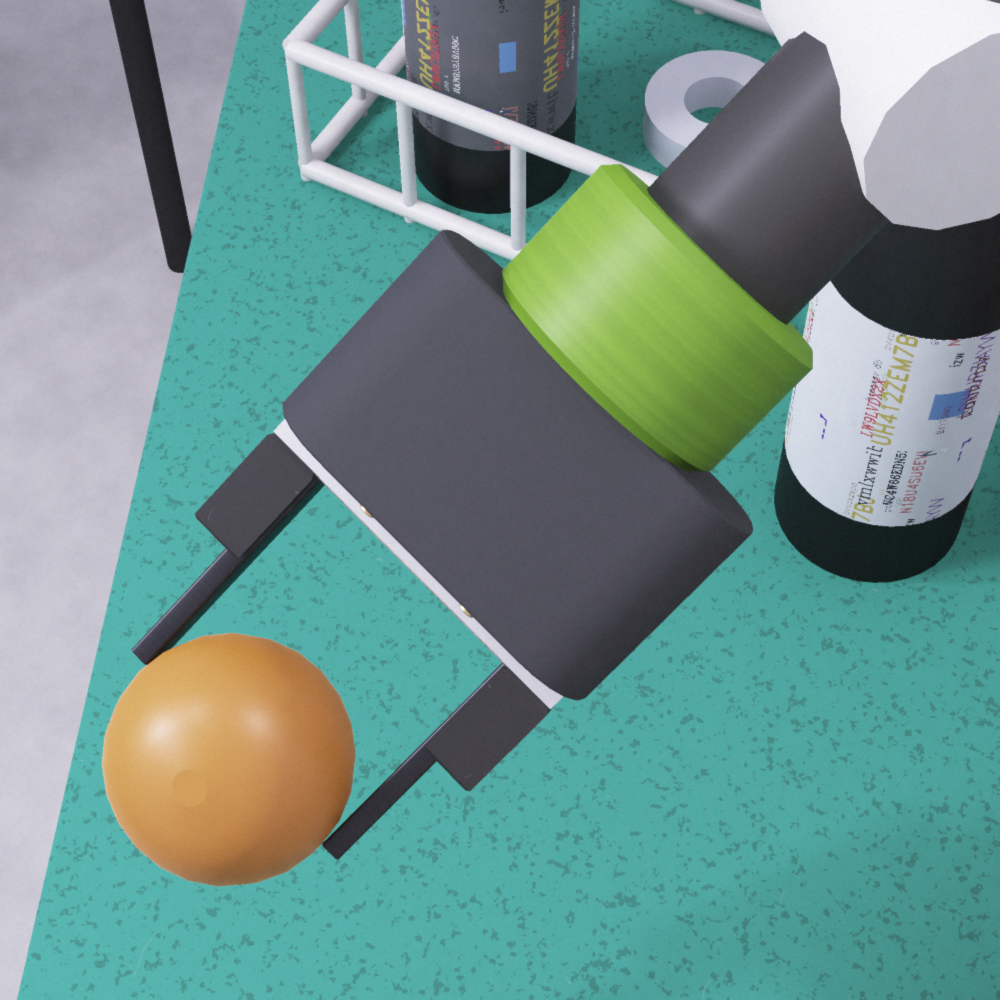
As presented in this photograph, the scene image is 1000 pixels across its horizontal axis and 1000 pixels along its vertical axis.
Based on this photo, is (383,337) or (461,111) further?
(461,111)

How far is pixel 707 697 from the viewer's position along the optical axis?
2.407 feet

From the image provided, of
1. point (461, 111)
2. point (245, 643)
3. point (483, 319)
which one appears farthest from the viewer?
point (461, 111)

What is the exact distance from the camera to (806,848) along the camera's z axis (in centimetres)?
69.8

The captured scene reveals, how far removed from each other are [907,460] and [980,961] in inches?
7.02

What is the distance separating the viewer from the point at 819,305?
2.204ft

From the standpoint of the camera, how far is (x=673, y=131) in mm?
881

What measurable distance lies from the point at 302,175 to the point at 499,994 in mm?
400

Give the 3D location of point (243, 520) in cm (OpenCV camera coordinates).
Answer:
(-6.4, 0.5, 47.8)

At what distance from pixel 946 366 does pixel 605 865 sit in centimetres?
21.5

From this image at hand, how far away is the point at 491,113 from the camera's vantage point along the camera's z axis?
0.800 meters

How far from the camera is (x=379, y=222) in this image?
87.6cm

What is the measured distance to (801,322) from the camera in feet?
2.756

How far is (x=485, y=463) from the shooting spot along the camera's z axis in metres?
0.453

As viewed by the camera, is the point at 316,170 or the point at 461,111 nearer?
the point at 461,111

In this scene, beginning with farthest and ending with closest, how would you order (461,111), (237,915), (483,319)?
1. (461,111)
2. (237,915)
3. (483,319)

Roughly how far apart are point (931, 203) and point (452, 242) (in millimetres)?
112

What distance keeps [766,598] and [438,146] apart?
255mm

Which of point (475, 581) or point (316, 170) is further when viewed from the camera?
point (316, 170)

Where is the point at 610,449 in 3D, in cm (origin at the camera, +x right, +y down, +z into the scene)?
(2.6, -1.2, 44.7)

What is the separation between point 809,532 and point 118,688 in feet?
0.902

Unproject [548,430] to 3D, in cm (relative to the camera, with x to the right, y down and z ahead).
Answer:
(1.1, -1.6, 45.0)

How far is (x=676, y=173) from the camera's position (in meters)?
0.446
